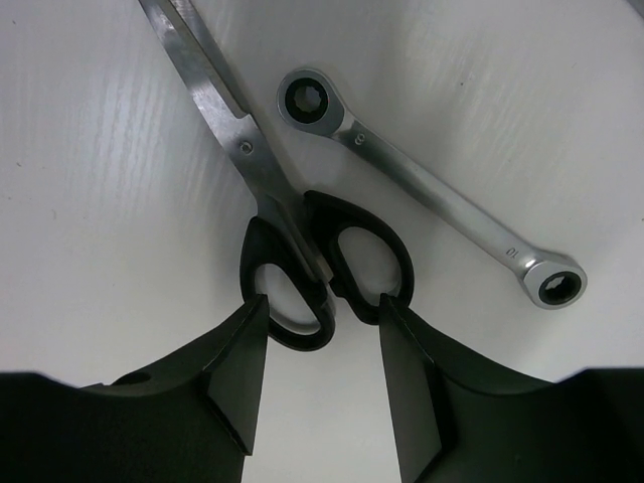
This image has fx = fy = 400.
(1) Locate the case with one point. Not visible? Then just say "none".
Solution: none
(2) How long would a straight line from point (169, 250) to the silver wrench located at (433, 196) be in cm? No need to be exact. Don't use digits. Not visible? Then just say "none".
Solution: ten centimetres
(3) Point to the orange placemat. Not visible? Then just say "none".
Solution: none
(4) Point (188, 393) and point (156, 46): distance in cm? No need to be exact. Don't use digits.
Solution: eleven centimetres
